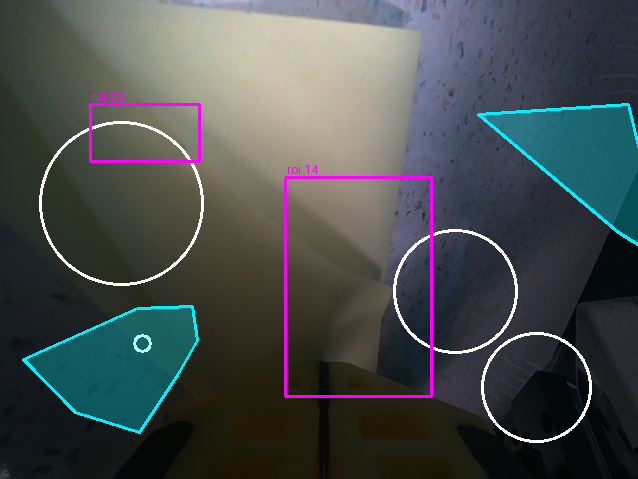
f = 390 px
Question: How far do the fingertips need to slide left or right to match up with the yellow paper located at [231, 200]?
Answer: left: 16 mm

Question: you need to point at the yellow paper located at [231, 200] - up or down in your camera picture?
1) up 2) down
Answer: 1

